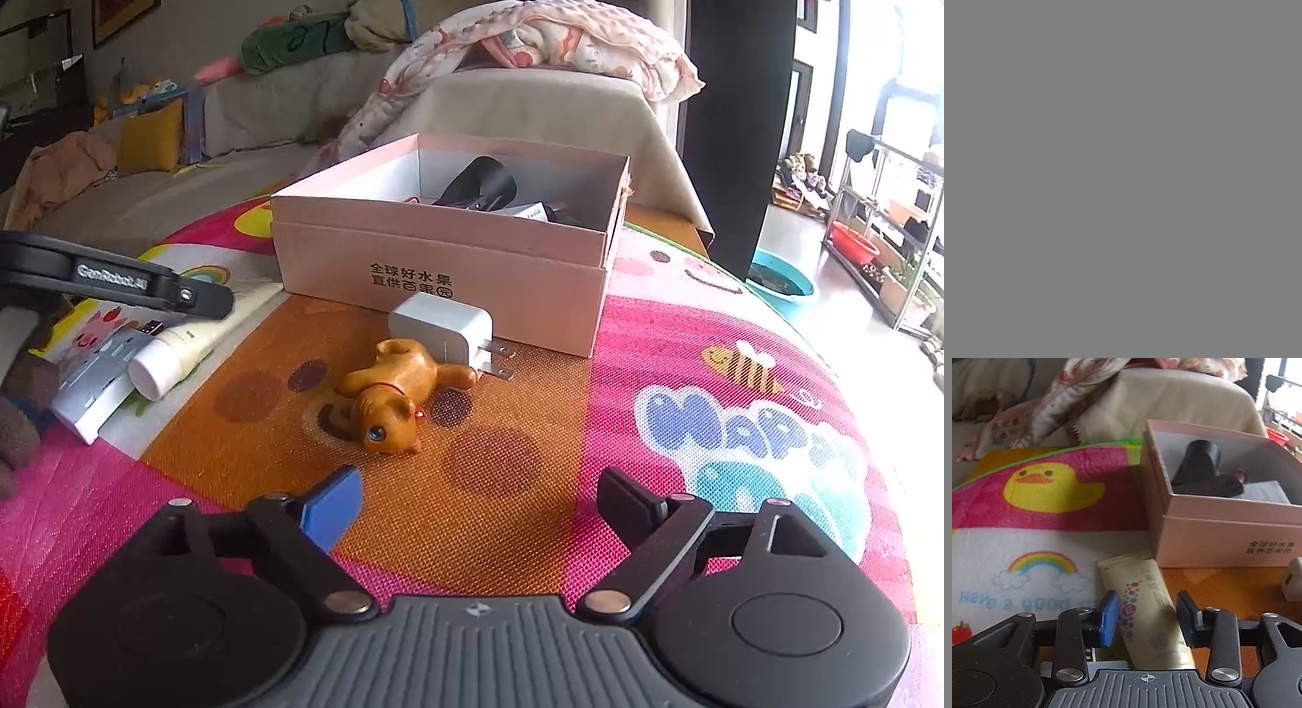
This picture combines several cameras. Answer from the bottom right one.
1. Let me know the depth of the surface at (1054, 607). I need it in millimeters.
Roughly 172 mm
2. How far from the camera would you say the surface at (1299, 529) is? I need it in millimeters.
Roughly 186 mm
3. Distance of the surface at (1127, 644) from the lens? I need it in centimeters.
Roughly 14.1 cm
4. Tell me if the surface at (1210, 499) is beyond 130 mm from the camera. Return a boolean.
True
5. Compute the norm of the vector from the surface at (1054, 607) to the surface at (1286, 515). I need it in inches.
Roughly 7.4 in
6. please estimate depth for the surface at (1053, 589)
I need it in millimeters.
Roughly 184 mm
